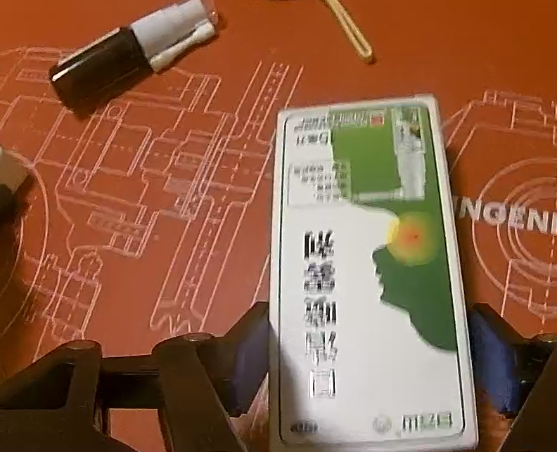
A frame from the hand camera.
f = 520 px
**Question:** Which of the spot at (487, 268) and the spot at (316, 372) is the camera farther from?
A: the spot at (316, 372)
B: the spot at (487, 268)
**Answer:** B: the spot at (487, 268)

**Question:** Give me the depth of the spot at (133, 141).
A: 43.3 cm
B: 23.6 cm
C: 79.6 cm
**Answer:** B: 23.6 cm

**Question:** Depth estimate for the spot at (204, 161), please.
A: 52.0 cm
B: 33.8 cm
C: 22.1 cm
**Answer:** C: 22.1 cm

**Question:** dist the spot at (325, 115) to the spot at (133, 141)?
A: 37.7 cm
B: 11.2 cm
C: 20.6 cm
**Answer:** B: 11.2 cm

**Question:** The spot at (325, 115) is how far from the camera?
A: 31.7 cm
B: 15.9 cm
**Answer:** B: 15.9 cm

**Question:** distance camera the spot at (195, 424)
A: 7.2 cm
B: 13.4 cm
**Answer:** A: 7.2 cm

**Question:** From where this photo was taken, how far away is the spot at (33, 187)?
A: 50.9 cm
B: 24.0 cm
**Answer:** B: 24.0 cm

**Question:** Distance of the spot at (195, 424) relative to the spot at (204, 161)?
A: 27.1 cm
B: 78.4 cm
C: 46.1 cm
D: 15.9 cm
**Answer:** D: 15.9 cm

